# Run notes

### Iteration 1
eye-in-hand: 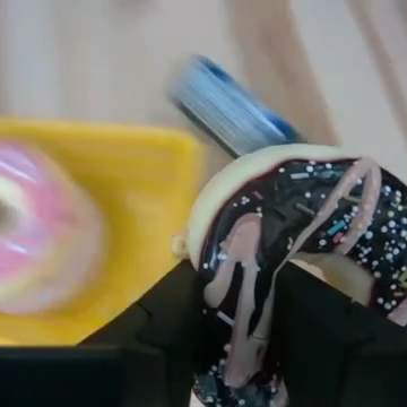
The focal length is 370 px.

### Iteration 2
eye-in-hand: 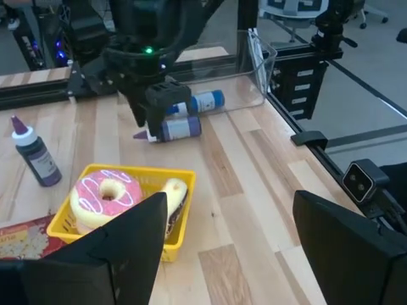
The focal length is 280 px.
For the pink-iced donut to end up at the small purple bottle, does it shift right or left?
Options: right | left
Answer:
left
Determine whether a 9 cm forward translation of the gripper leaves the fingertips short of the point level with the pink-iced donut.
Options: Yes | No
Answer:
Yes
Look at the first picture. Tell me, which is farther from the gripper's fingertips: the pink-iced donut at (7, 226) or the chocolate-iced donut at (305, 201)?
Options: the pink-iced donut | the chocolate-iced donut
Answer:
the pink-iced donut
